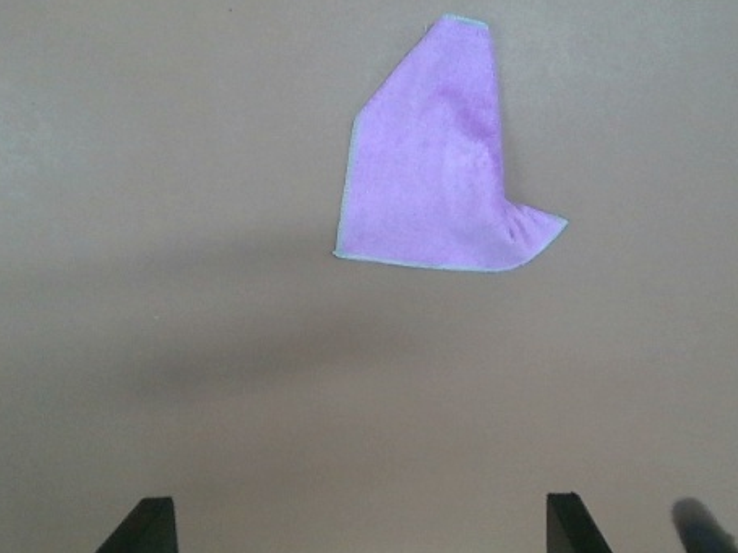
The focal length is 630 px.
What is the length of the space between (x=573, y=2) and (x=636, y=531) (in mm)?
553

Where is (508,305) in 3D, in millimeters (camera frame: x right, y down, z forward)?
(140, 29, 624)

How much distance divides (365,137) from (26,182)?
0.332 m

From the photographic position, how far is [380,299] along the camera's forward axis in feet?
2.065

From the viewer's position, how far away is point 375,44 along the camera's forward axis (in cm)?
57.7

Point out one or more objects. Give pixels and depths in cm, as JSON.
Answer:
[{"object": "lilac towel", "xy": [440, 158], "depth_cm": 58.8}]

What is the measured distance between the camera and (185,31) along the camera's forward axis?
1.914 feet

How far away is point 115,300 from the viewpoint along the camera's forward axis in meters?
0.645

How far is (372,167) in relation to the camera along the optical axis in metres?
0.600

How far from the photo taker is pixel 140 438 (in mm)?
677

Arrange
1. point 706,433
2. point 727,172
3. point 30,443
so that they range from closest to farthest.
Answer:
point 727,172, point 706,433, point 30,443

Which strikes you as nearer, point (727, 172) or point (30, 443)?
point (727, 172)

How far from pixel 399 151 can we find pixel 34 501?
1.789 ft

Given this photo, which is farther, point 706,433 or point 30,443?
point 30,443

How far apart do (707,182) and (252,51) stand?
45.1 centimetres

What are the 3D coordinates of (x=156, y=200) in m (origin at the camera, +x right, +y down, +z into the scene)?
(-0.205, -0.074, 0.620)

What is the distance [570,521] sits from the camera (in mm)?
130

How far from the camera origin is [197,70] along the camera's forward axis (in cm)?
59.0
